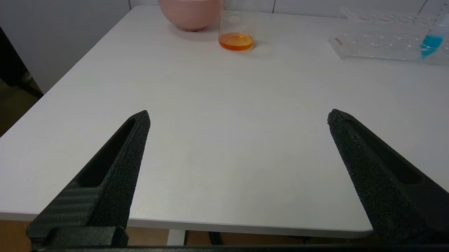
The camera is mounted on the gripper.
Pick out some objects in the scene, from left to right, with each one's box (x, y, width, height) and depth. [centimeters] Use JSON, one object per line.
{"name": "clear glass beaker", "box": [219, 0, 42, 51], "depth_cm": 41.4}
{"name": "tube with blue liquid", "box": [421, 3, 28, 56], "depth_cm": 43.1}

